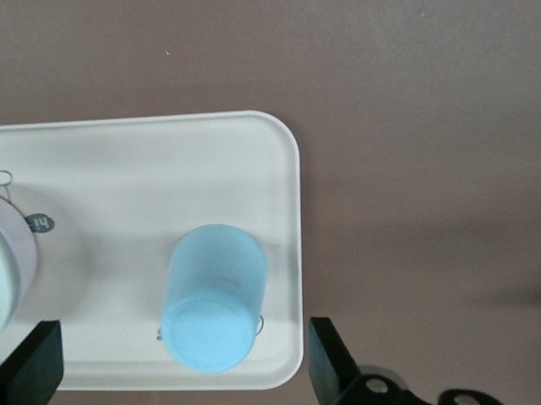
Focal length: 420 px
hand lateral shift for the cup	Right: 1.0 centimetres.
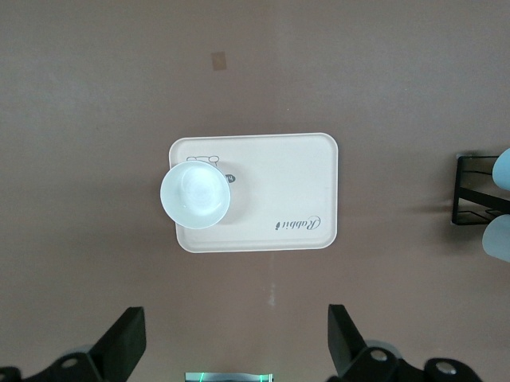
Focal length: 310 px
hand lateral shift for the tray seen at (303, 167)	Right: 9.4 centimetres.
